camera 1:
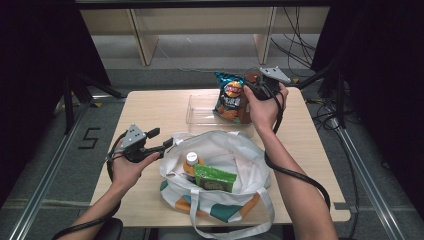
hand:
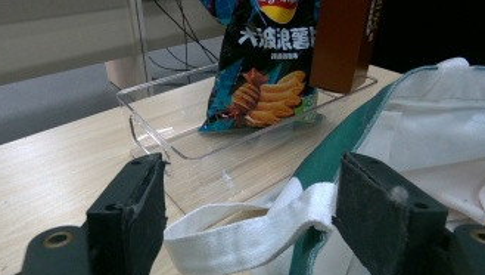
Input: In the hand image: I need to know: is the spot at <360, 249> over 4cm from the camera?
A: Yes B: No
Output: A
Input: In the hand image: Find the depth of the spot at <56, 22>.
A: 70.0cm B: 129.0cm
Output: B
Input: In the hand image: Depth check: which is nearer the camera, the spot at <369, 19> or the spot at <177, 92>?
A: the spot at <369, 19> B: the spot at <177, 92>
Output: A
